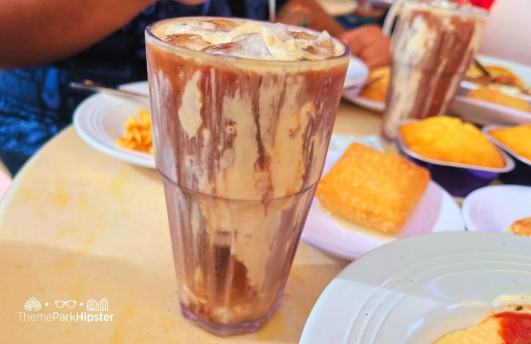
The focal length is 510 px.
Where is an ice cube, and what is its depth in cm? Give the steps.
Position in the image: (243, 47)
Edges: (203, 49), (267, 47)
Apparent span = √((267 − 203)² + (49 − 47)²) = 64 px
Real span ≈ 2.9 cm
Depth = focal length × real span / apparent span = 510 × 2.9 / 64 = 23.1 cm
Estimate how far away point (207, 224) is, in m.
0.266
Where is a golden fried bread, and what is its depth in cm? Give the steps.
Position in the image: (373, 189)
Edges: (318, 186), (423, 192)
Apparent span = √((423 − 318)² + (192 − 186)²) = 105 px
Real span ≈ 7.8 cm
Depth = focal length × real span / apparent span = 510 × 7.8 / 105 = 37.9 cm
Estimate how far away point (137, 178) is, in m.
0.397
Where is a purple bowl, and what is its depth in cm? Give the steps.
Position in the image: (454, 170)
Edges: (401, 152), (510, 170)
Apparent span = √((510 − 401)² + (170 − 152)²) = 110 px
Real span ≈ 9.1 cm
Depth = focal length × real span / apparent span = 510 × 9.1 / 110 = 42.2 cm
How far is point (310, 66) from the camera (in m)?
0.228
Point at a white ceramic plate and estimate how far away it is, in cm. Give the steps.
Position in the image: (366, 240)
Edges: (303, 233), (460, 211)
Apparent span = √((460 − 303)² + (233 − 211)²) = 159 px
Real span ≈ 11.2 cm
Depth = focal length × real span / apparent span = 510 × 11.2 / 159 = 35.9 cm
